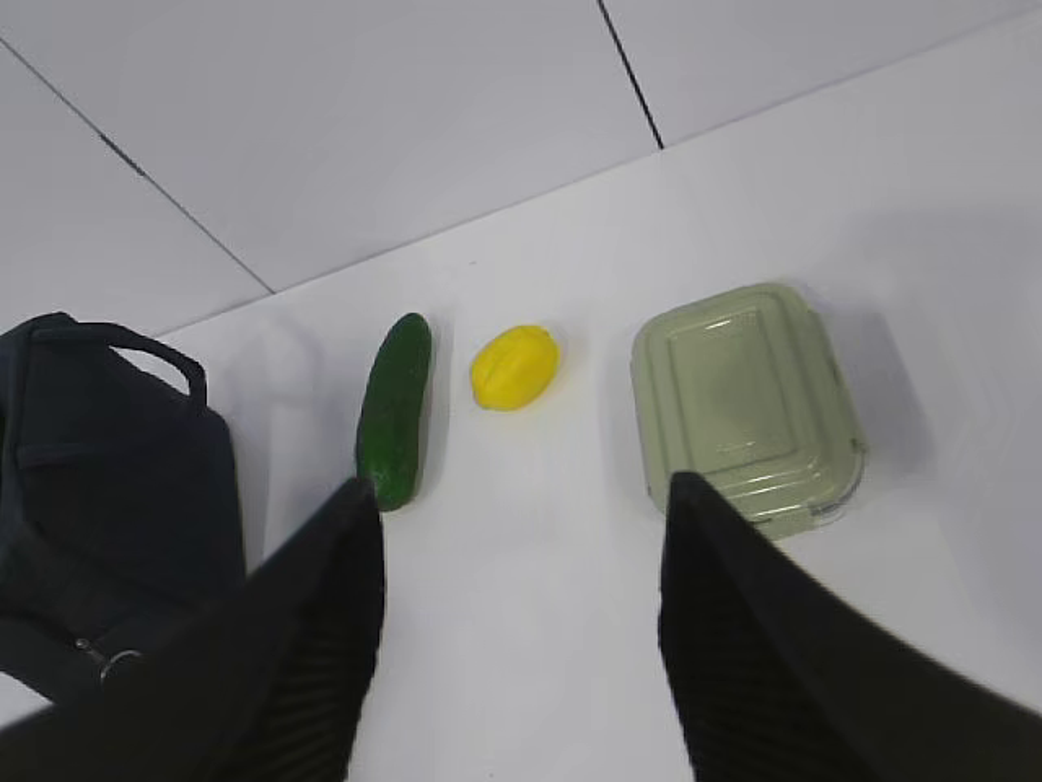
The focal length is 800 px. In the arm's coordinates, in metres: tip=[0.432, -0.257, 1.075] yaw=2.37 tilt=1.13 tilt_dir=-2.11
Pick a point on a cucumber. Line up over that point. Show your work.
Cucumber: pixel (394, 409)
Going straight down, the gripper lands: below the picture
Error right in the picture: about -0.218 m
Error up in the picture: about 0.254 m
Picture right, in the arm's axes = (cos(yaw), sin(yaw)) = (cos(2.37), sin(2.37)) = (-0.717, 0.697)
Picture up, in the arm's axes = (-sin(yaw), cos(yaw)) = (-0.697, -0.717)
Move = error right * picture right + error up * picture up = -0.218 * (-0.717, 0.697) + 0.254 * (-0.697, -0.717) = (-0.021, -0.334) m
Target = tip + move = (0.432, -0.257) + (-0.021, -0.334) = (0.411, -0.591) m
Distance to move = sqrt((-0.021)^2 + (-0.334)^2) = 0.335 m
Lined up before the move (within 0.02 m)? 0.335 >= 0.02, so no
